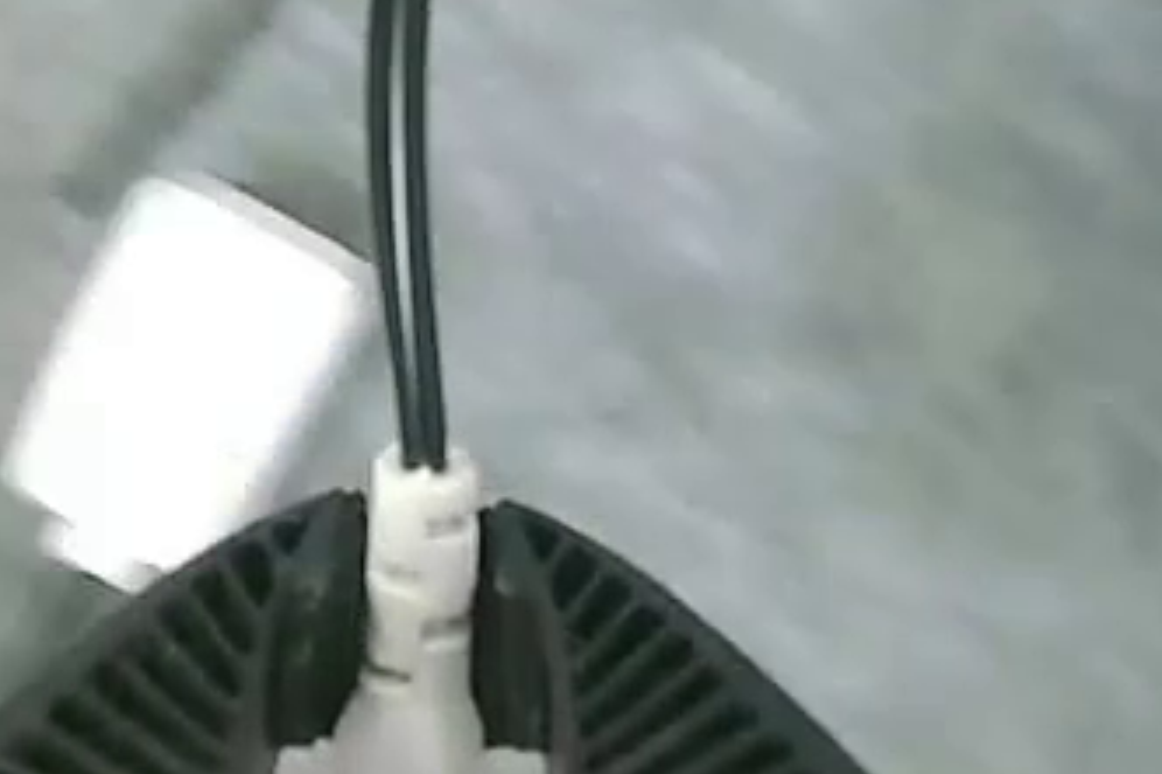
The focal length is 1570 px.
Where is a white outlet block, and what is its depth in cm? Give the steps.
Location: (187, 372)
Edges: (86, 569), (277, 211)
Apparent span = sqrt((277 - 86)^2 + (569 - 211)^2) = 406 px
Actual span ≈ 6.0 cm
Distance from the camera = focal length * actual span / apparent span = 1570 * 6.0 / 406 = 23.2 cm
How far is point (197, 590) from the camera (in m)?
0.12
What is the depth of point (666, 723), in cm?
10.6
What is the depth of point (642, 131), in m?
0.23
